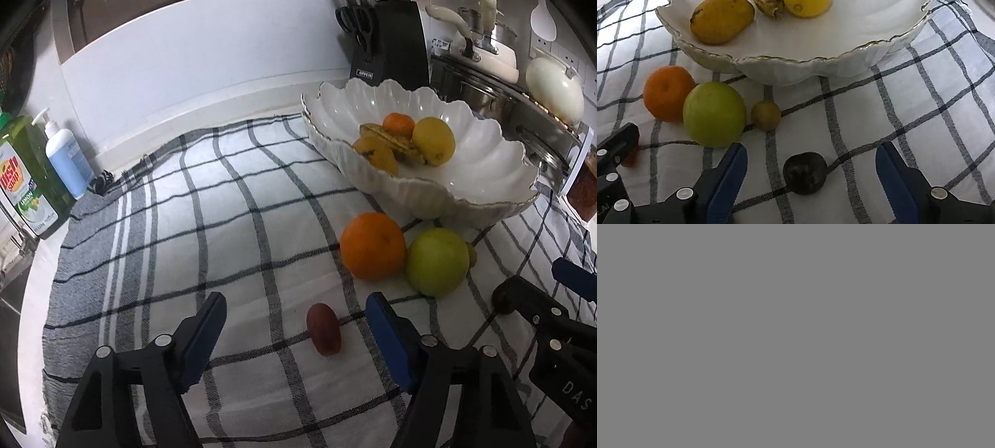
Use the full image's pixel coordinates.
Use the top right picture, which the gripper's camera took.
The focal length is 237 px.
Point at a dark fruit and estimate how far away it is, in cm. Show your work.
Position in the image: (805, 173)
Edge pixels: (784, 179), (828, 168)
Apparent span = √((828 − 784)² + (179 − 168)²) = 45 px
Real span ≈ 2.9 cm
Distance = focal length × real span ÷ apparent span = 237 × 2.9 ÷ 45 = 15.3 cm
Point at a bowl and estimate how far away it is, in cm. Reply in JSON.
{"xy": [884, 46], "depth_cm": 14.2}
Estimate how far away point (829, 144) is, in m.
0.173
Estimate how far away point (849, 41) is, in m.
0.235
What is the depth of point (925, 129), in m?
0.181
